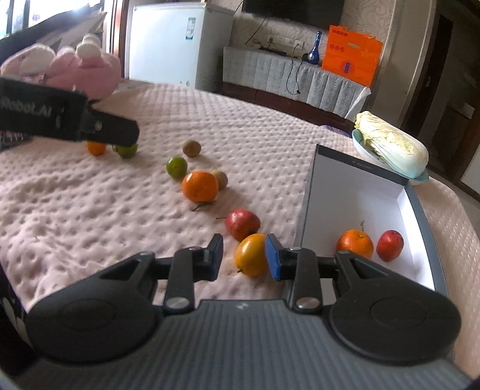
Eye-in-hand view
Compared to the orange at (x=199, y=184), is the pink plush toy more to the left or to the right in this photo?
A) left
B) right
=> A)
Is the orange at (x=199, y=184) less broad than 2.7 inches?
A) Yes
B) No
=> A)
From the pink plush toy, is the red fruit at (x=389, y=247) down or up in the frame?
A) up
B) down
=> B)
